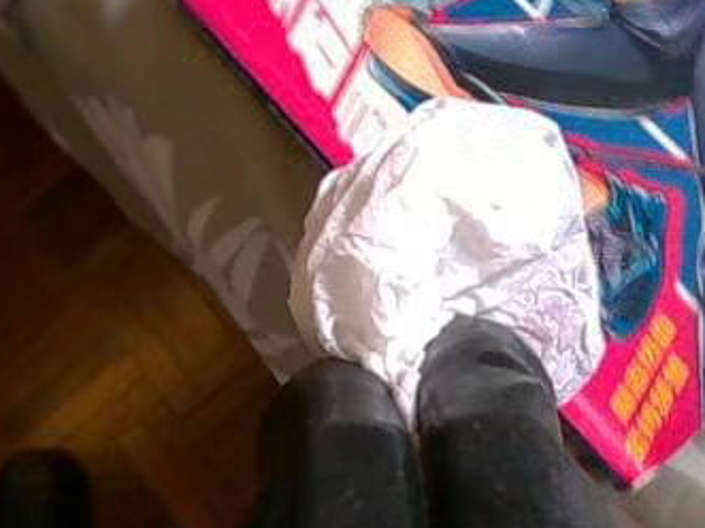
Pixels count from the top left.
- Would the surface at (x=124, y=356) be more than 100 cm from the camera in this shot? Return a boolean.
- false
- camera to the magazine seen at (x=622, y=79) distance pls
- Around 22.8 cm.
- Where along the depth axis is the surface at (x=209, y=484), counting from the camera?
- I'd estimate 65.0 cm.
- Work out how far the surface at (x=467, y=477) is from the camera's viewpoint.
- The camera is 6.5 cm from the surface at (x=467, y=477).
